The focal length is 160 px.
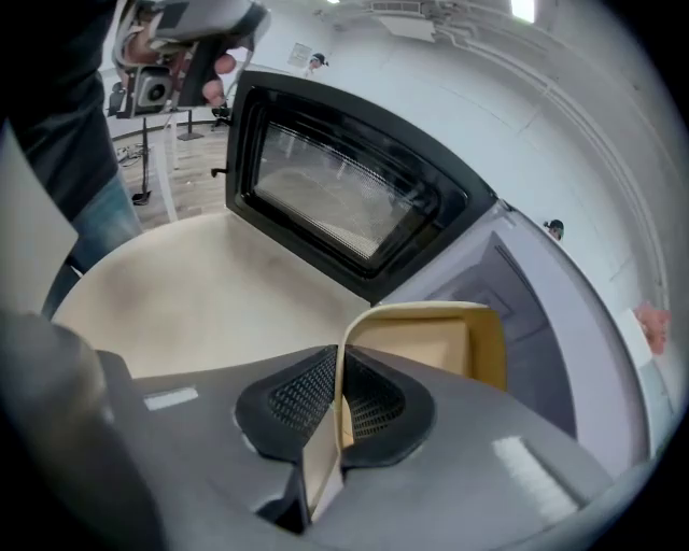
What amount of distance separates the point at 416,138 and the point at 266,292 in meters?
0.272

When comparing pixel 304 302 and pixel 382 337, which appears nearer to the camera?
pixel 382 337

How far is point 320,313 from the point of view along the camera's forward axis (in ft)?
0.815

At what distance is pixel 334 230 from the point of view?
235 mm

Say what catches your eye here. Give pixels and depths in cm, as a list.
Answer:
- container (430, 343): 13.3 cm

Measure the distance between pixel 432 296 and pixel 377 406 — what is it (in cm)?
19.8

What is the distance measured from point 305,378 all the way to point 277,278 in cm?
20.5

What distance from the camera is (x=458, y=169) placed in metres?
0.121

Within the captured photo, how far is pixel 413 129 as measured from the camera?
0.117 metres

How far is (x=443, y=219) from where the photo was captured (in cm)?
15.7

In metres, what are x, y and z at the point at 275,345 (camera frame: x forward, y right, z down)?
(0.204, -0.095, 0.106)

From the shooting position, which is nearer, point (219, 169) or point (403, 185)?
point (403, 185)

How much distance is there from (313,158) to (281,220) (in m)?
0.113

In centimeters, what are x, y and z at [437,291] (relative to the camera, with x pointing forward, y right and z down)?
(21.8, 13.7, 3.1)

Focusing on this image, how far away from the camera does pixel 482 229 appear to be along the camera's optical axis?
13.6cm

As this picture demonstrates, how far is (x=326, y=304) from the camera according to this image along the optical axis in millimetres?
259

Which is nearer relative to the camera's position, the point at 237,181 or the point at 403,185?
the point at 403,185

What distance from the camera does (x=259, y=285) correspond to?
9.39 inches
